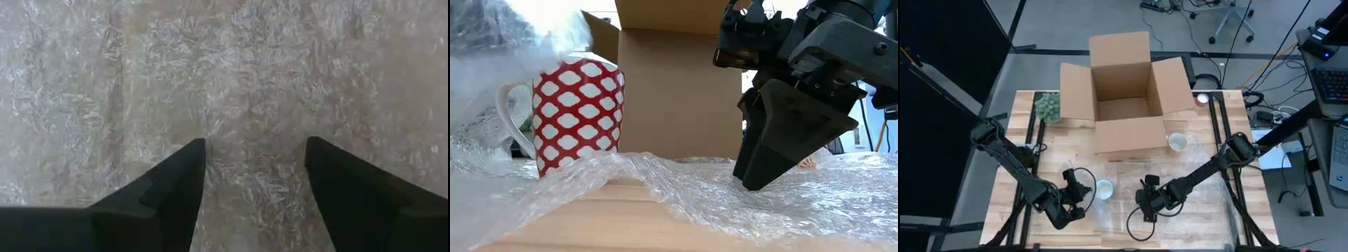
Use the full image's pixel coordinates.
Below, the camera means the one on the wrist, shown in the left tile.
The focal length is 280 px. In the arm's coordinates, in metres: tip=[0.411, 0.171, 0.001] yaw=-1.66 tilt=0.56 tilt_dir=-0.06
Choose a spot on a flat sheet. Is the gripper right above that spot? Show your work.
Flat sheet: pixel (245, 46)
Where the gripper would land: (255, 148)
Offset right in the image ≈ -0.004 m
Offset up in the image ≈ 0.044 m
Image right, in the arm's axes = (cos(yaw), sin(yaw)) = (cos(-1.66), sin(-1.66)) = (-0.089, -0.996)
Image up, in the arm's axes = (-sin(yaw), cos(yaw)) = (0.996, -0.089)
Move = offset right × image right + offset up × image up = -0.004 × (-0.089, -0.996) + 0.044 × (0.996, -0.089) = (0.044, 0.000) m
Goal = tip + move = (0.411, 0.171) + (0.044, 0.000) = (0.455, 0.171) m
Length of the move = √(0.044² + 0.000²) = 0.044 m
Lined up (within 0.02 m)? 0.044 ≥ 0.02, so no
